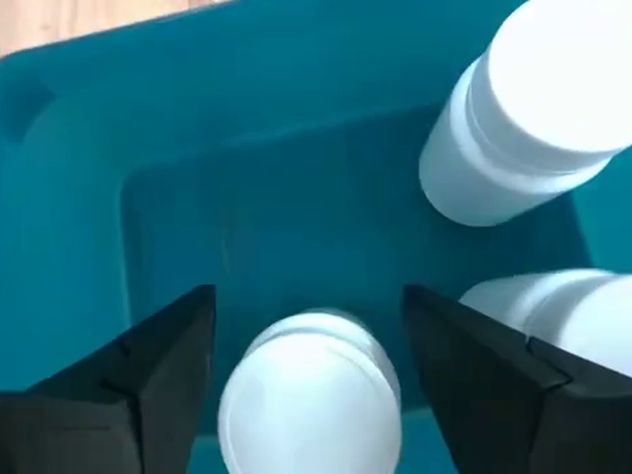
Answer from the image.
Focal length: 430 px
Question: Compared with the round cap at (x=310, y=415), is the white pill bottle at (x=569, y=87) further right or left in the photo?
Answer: Right

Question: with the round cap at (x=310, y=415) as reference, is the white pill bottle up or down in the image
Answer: Up

